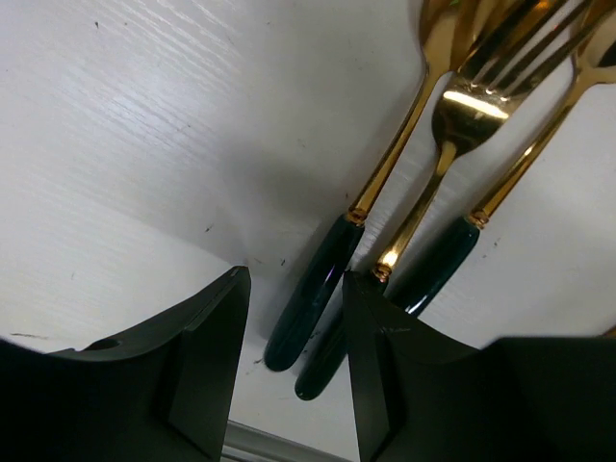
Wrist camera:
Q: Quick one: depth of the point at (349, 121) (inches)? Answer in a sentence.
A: The point at (349, 121) is at a depth of 4.8 inches.
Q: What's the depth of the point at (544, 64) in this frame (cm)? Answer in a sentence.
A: Measured from the camera, the point at (544, 64) is 11.0 centimeters away.
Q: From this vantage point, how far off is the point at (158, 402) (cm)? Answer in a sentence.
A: From the viewpoint of this photo, the point at (158, 402) is 6.5 centimeters away.
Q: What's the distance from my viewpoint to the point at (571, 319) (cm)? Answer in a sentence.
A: From where the picture was taken, the point at (571, 319) is about 17.1 centimeters away.
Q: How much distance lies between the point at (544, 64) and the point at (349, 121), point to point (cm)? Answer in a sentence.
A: The real-world distance between the point at (544, 64) and the point at (349, 121) is approximately 5.9 centimeters.
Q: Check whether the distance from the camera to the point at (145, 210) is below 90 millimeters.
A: no
